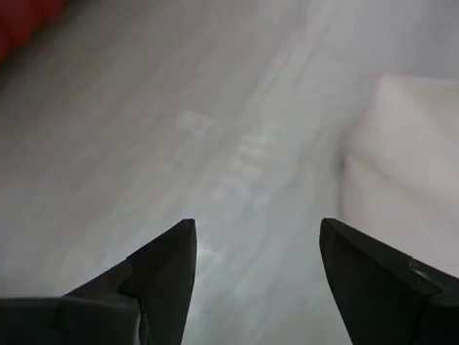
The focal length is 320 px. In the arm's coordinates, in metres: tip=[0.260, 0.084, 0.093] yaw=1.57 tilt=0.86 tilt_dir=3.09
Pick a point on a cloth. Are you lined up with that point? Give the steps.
Cloth: at (442, 156)
Spot straight below the gripper: (239, 285)
Error right in the picture ≈ 0.150 m
Error up in the picture ≈ 0.089 m
Picture right, in the arm's axes = (cos(yaw), sin(yaw)) = (cos(1.57), sin(1.57)) = (0.001, 1.000)
Picture up, in the arm's axes = (-sin(yaw), cos(yaw)) = (-1.000, 0.001)
Move = error right × picture right + error up × picture up = 0.150 × (0.001, 1.000) + 0.089 × (-1.000, 0.001) = (-0.089, 0.150) m
New position = tip + move = (0.260, 0.084) + (-0.089, 0.150) = (0.171, 0.234) m
Length of the move = √((-0.089)² + 0.150²) = 0.174 m
Lined up (within 0.02 m)? 0.174 ≥ 0.02, so no
